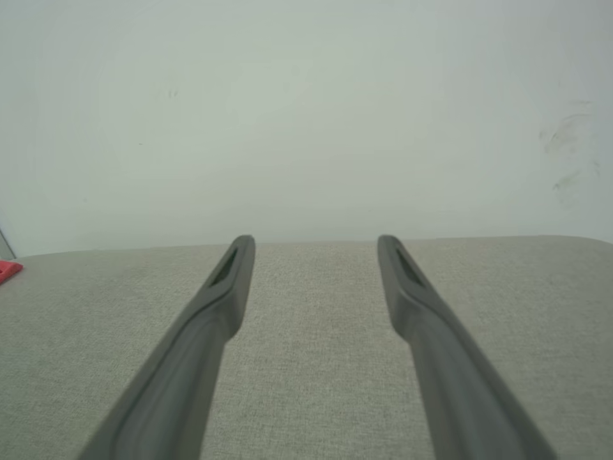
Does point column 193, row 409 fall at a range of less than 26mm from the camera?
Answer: no
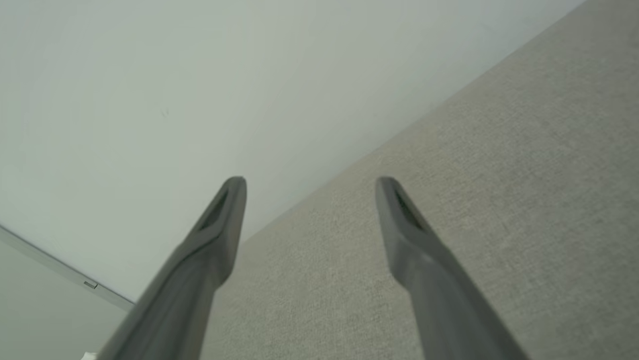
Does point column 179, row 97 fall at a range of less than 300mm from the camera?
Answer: no
